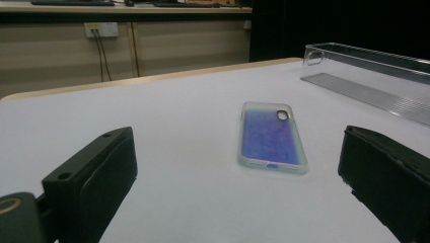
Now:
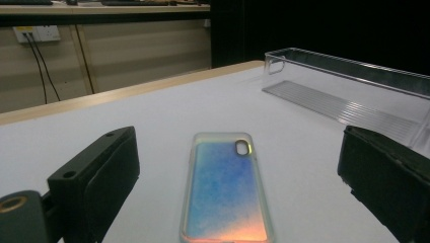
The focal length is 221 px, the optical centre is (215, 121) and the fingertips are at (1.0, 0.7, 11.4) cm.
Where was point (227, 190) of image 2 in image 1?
[271, 139]
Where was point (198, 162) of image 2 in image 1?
[247, 121]
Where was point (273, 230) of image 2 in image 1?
[306, 163]
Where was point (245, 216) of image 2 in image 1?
[285, 154]
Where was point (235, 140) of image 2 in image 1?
[277, 110]
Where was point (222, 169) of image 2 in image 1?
[267, 127]
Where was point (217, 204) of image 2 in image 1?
[263, 145]
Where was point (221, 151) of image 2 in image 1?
[265, 116]
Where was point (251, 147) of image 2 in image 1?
[290, 115]
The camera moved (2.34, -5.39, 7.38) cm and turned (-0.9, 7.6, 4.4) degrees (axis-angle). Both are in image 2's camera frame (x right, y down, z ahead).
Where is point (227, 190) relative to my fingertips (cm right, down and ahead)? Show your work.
In image 1: (271, 139)
Lens distortion: small
Corrected for the turn = (271, 139) rotated by (0.9, -7.6, -4.4) degrees = (242, 132)
Parallax in y = 132 - 190 = -58 px
Pixels from centre = 132 - 121 = 11 px
Depth = (focal length * move down - pixels from centre * move ahead) / parallax = (221 * (-5.39) - 11 * 7.38) / (-58) = (-1191.19 - 81.18) / (-58) = -1272.37 / (-58) = 21.9 cm
Right of the camera = (x - centre x) * depth / focal length = (227 - 215) * 21.9 / 221 = 1.2 cm
Down from the camera = (y - centre y) * depth / focal length = (190 - 121) * 21.9 / 221 = 6.8 cm
From the fingertips = (right, down, depth) - fingertips = (1.2, 6.8, 21.9) - (1.0, 0.7, 11.4) = (0.2, 6.1, 10.5) cm
If I closed now, would that point be between the fingertips? no
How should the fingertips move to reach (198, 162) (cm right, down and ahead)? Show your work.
In image 1: (247, 121)
Lens distortion: small
Corrected for the turn = (247, 121) rotated by (0.9, -7.6, -4.4) degrees = (217, 116)
Parallax in y = 116 - 162 = -46 px
Pixels from centre = 116 - 121 = -5 px
Depth = (focal length * move down - pixels from centre * move ahead) / parallax = (221 * (-5.39) - (-5) * 7.38) / (-46) = (-1191.19 - (-36.9)) / (-46) = -1154.29 / (-46) = 25.1 cm
Right of the camera = (x - centre x) * depth / focal length = (198 - 215) * 25.1 / 221 = -1.9 cm
Down from the camera = (y - centre y) * depth / focal length = (162 - 121) * 25.1 / 221 = 4.7 cm
From the fingertips = (right, down, depth) - fingertips = (-1.9, 4.7, 25.1) - (1.0, 0.7, 11.4) = (-2.9, 4.0, 13.7) cm
If I closed now, would that point be between the fingertips? no
